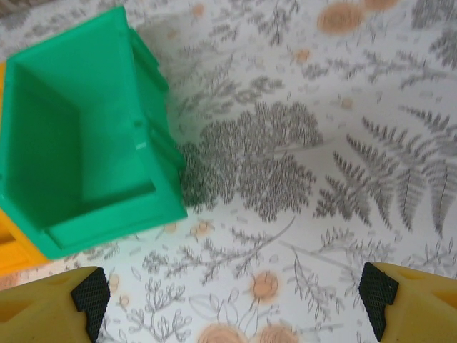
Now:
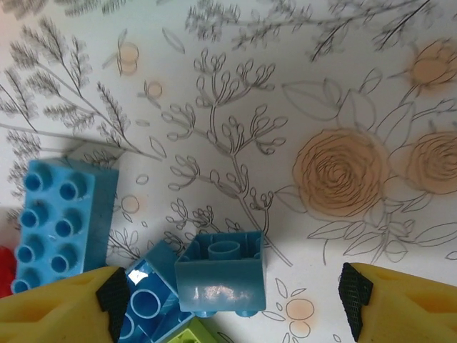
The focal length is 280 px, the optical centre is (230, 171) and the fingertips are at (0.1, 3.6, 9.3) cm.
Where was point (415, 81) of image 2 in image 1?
[256, 295]
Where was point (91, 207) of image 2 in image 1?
out of view
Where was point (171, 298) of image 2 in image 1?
out of view
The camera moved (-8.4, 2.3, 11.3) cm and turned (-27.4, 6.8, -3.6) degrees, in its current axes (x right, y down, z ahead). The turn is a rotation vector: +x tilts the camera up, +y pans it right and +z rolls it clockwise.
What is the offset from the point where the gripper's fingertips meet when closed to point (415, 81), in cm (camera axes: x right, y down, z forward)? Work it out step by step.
Same point in image 1: (256, 295)
Lens distortion: small
Without the rotation = (256, 295) rotated by (27.4, -6.8, 3.6) degrees = (218, 154)
Disparity in x = 218 - 415 = -197 px
Pixels from centre = 218 - 230 = -12 px
Depth = (focal length * move right - pixels from centre * move ahead) / disparity = (280 * (-8.4) - (-12) * 11.3) / (-197) = (-2352 - (-135.6)) / (-197) = -2216.4 / (-197) = 11.3 cm
Right of the camera = (x - centre x) * depth / focal length = (415 - 230) * 11.3 / 280 = 7.5 cm
Down from the camera = (y - centre y) * depth / focal length = (81 - 171) * 11.3 / 280 = -3.6 cm
From the fingertips = (right, down, depth) - fingertips = (7.5, -3.6, 11.3) - (0.1, 3.6, 9.3) = (7.4, -7.2, 2.0) cm
If I closed now, would that point be between the fingertips? no
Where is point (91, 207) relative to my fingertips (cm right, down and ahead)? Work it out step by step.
Same point in image 1: out of view, so can't triangulate
Depth by eye ≈ 11.7 cm
Right of the camera = (x - centre x) * depth / focal length = (91 - 230) * 11.7 / 280 = -5.8 cm
Down from the camera = (y - centre y) * depth / focal length = (207 - 171) * 11.7 / 280 = 1.5 cm
From the fingertips = (right, down, depth) - fingertips = (-5.8, 1.5, 11.7) - (0.1, 3.6, 9.3) = (-5.9, -2.1, 2.4) cm
If I closed now, would that point be between the fingertips? no
